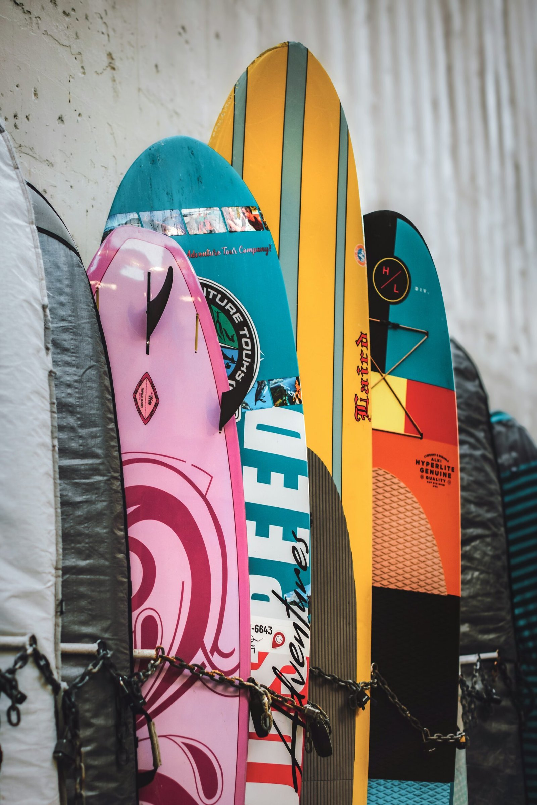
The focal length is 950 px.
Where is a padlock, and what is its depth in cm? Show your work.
Location: (257, 711)
Endpoints: (250, 677), (262, 737)
Size in the image = sqrt((262 - 250)**2 + (737 - 677)**2) = 61 px
Actual size ~ 13.0 cm
Distance = focal length * actual size / size in the image = 950 * 13.0 / 61 = 202.5 cm
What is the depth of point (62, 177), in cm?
264.5
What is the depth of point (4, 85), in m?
2.474
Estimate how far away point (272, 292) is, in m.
2.343
